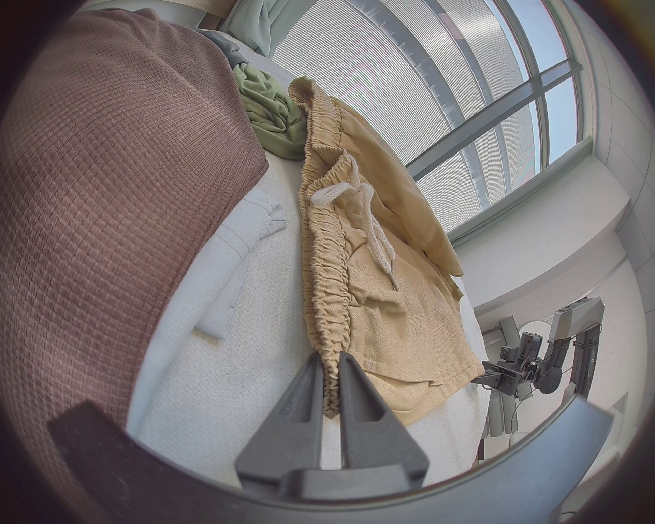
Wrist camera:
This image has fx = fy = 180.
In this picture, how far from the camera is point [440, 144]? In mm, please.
1083 millimeters

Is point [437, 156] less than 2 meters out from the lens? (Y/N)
Y

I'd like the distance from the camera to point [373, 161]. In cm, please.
15.6 centimeters

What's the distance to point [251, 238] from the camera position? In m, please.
0.081 meters

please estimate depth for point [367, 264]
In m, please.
0.131 meters

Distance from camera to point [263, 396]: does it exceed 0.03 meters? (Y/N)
Y

